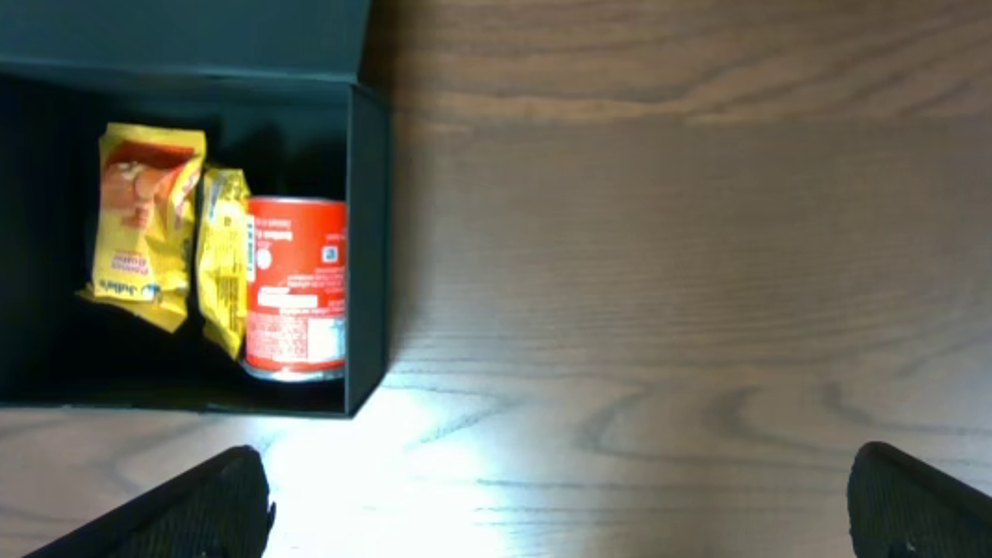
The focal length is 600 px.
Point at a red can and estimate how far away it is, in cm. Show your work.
Pixel: (297, 232)
Opposite edges: (296, 199), (296, 380)
Size in pixels = 380 - 199 = 181 px
Real size ≈ 10.2 cm
Depth = focal length × real size / size in pixels = 600 × 10.2 / 181 = 33.8 cm
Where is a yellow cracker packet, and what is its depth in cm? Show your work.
Pixel: (223, 251)
Opposite edges: (219, 345), (224, 169)
Size in pixels = √((224 - 219)² + (345 - 169)²) = 176 px
Real size ≈ 10.6 cm
Depth = focal length × real size / size in pixels = 600 × 10.6 / 176 = 36.1 cm
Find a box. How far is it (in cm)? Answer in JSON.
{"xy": [173, 32], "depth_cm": 30.1}
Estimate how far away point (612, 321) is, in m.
0.409
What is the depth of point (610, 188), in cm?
39.7
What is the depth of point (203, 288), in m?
0.352
